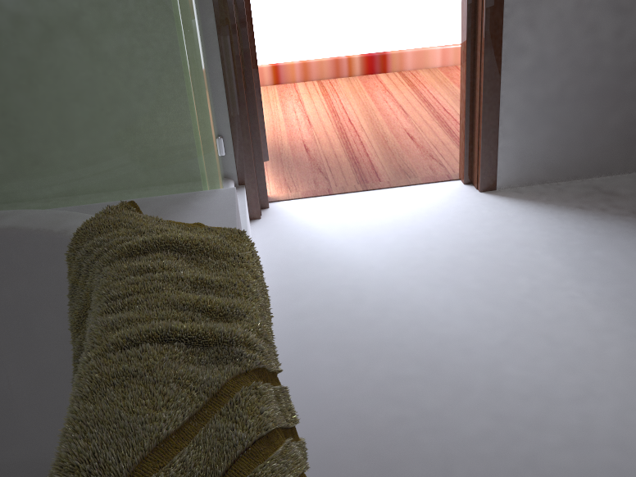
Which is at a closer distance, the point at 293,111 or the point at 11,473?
the point at 11,473

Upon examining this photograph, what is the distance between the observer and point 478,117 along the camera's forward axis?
2.38 meters

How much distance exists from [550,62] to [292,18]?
1733 mm

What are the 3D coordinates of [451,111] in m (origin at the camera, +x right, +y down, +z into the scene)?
(0.59, -0.57, 3.23)

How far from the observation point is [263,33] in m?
3.71

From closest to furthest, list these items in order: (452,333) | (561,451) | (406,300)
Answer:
(561,451) < (452,333) < (406,300)

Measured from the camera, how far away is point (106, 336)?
98cm

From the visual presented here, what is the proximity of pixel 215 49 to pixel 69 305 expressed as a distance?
1.13m

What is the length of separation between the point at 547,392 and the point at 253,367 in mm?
855

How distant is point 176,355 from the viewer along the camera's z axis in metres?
0.94

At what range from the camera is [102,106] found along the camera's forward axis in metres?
1.45

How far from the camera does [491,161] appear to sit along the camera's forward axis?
7.97 ft

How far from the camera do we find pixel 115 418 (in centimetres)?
84

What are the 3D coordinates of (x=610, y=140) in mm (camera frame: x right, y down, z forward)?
(984, -330, 2447)

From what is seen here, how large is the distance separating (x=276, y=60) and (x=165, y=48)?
2.43 m

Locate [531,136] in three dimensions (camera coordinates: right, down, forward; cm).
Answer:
(71, -34, 241)

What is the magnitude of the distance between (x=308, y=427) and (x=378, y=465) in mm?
181

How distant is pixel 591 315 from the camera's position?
1805 millimetres

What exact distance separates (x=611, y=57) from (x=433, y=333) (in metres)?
1.16

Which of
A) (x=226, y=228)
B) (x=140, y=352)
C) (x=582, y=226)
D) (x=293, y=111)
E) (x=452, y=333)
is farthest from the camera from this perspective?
(x=293, y=111)

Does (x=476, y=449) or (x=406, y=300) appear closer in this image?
(x=476, y=449)

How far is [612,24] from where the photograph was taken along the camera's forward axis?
2.26 metres

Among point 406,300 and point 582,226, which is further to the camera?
point 582,226
